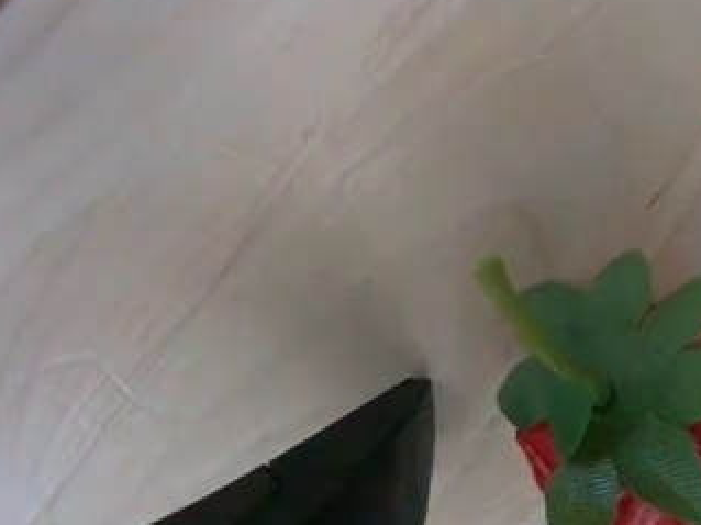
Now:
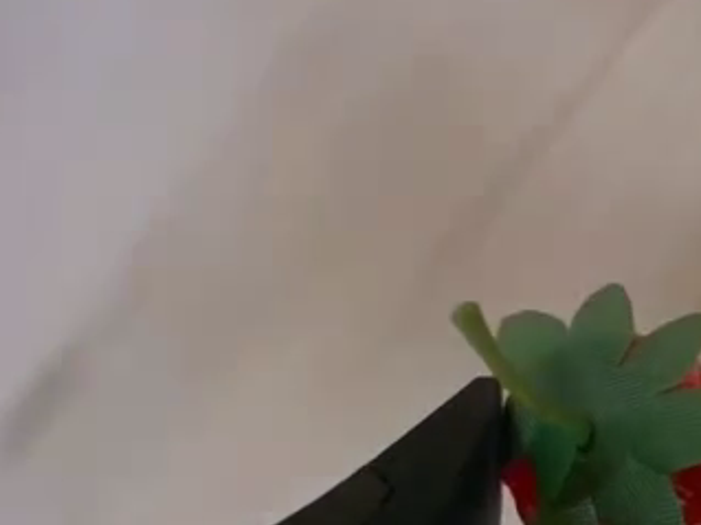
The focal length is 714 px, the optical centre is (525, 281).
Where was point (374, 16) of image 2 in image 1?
out of view
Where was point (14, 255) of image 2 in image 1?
out of view
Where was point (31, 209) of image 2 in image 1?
out of view
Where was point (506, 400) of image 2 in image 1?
on the gripper
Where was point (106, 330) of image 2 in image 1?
out of view
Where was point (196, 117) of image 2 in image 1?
out of view
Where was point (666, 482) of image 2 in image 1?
on the gripper
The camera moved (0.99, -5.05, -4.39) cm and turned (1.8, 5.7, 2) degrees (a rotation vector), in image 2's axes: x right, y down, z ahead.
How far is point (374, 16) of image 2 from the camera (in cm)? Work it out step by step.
Match in image 1: out of view, so can't triangulate
Depth by eye ≈ 12.9 cm
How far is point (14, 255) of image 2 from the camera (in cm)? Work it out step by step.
Match in image 1: out of view, so can't triangulate
Depth by eye ≈ 12.5 cm
